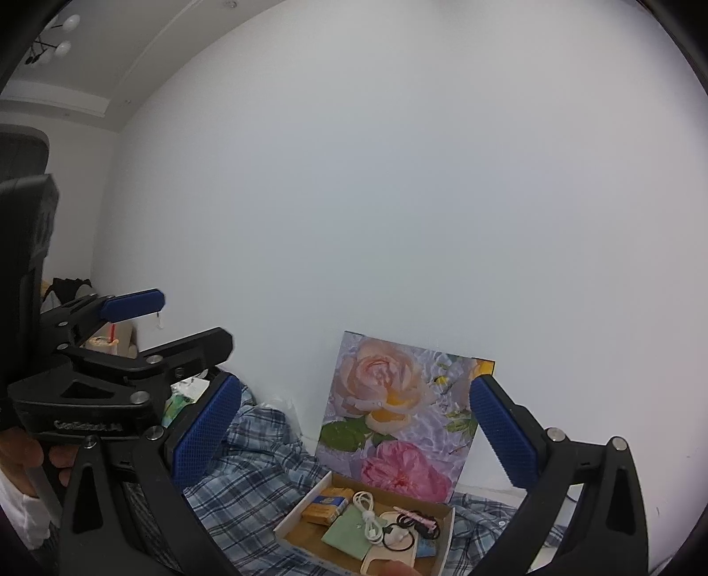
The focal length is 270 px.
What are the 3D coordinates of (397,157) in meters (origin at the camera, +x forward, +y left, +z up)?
(0.500, -0.090, 0.279)

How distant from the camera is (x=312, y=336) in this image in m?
0.585

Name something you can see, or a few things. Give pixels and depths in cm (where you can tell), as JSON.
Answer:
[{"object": "yellow-blue packet", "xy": [328, 510], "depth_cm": 32.8}, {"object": "shallow cardboard box", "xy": [305, 503], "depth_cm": 34.1}, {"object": "blue plaid cloth", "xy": [248, 470], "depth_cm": 40.1}, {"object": "white cable", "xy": [370, 516]}]

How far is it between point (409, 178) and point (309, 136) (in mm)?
288

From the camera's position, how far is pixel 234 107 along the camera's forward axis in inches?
28.08

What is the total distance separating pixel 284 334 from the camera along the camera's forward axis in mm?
617

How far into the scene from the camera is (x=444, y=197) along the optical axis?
0.464 m

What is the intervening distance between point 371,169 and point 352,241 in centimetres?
16.0

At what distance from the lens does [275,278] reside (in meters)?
0.629

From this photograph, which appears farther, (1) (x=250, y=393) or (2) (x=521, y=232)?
(1) (x=250, y=393)

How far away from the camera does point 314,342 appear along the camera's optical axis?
583 millimetres

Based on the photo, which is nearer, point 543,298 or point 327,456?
point 543,298

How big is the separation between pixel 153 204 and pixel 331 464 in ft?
4.008

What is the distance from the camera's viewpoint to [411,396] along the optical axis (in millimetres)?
455

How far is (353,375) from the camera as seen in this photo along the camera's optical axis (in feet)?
1.682

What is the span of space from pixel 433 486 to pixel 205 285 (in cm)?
79.3

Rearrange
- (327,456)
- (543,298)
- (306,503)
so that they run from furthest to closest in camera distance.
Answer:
(327,456) > (543,298) > (306,503)

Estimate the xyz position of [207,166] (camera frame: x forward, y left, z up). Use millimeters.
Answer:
(756, 495, 437)
